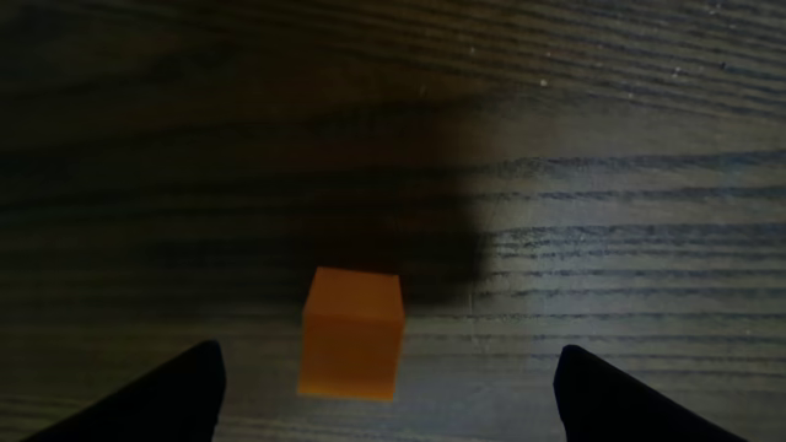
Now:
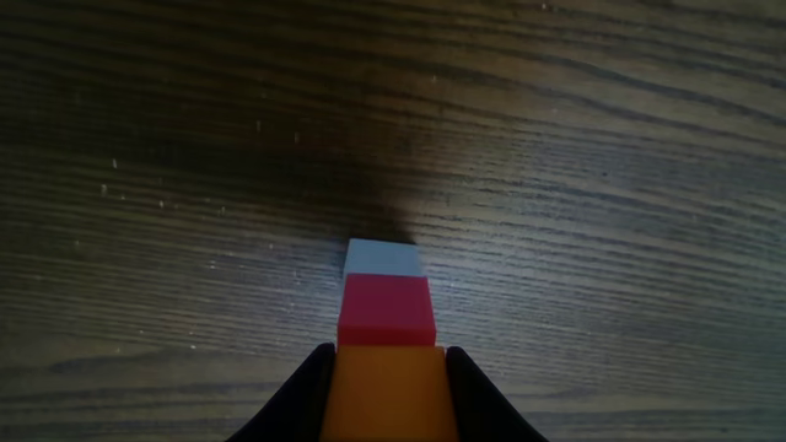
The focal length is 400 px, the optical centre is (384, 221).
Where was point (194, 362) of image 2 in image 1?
[533, 117]
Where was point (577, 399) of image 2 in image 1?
out of view
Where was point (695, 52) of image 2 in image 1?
out of view
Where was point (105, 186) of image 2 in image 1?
out of view
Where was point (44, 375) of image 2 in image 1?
[290, 139]
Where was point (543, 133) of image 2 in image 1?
out of view
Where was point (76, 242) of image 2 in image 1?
out of view
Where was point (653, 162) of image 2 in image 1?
out of view
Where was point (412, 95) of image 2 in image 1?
out of view
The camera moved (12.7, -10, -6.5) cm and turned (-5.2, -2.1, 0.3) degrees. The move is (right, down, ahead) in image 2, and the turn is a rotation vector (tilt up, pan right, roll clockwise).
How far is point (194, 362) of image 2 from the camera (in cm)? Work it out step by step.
Match in image 1: (533, 117)
Lens distortion: small
With the camera's turn undone = (533, 117) rotated by (5.2, 2.1, -0.3) degrees = (554, 74)
Disparity in x = 554 - 194 = 360 px
Pixels from centre = 554 - 384 = 170 px
Depth = (focal length * move right - pixels from centre * move ahead) / disparity = (400 * 12.7 - 170 * (-6.5)) / 360 = (5080 - (-1105)) / 360 = 6185 / 360 = 17.2 cm
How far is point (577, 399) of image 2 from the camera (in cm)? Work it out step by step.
Match in image 1: out of view, so can't triangulate
Estimated depth: about 17.9 cm
